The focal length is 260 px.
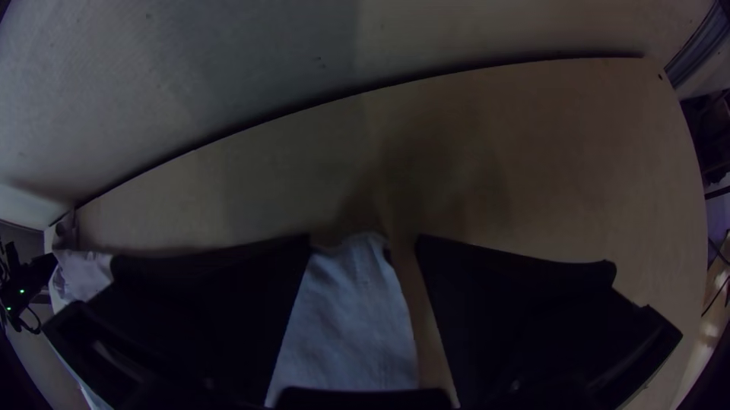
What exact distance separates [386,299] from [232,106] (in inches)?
5.49

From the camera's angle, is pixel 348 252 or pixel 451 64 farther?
pixel 451 64

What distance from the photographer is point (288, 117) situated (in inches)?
5.36

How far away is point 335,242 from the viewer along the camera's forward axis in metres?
0.116

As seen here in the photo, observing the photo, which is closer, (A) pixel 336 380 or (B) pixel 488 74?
(A) pixel 336 380

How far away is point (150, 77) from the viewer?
100mm

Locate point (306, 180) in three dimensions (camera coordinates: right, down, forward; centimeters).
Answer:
(-2.8, 0.3, 12.6)

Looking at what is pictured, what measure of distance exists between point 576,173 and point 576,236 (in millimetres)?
32

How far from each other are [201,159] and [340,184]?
94 mm

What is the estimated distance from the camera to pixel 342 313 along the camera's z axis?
0.107 m

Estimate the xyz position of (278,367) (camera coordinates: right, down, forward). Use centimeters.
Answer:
(-4.5, 10.4, 10.6)

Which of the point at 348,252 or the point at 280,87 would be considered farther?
the point at 280,87

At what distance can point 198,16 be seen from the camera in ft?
0.259

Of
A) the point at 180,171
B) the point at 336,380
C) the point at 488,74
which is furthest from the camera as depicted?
the point at 180,171

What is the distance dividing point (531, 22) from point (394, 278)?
0.153m

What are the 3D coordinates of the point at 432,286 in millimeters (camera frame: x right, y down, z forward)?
(28, 47, 98)

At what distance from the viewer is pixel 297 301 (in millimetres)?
112

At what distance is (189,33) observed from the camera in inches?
3.38

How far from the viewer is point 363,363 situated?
0.330 ft

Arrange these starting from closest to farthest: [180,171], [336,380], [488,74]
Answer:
[336,380] < [488,74] < [180,171]

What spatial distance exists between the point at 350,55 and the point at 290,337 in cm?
14.8

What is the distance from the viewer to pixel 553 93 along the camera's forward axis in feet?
0.366

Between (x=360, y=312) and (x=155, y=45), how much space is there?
15.8 centimetres
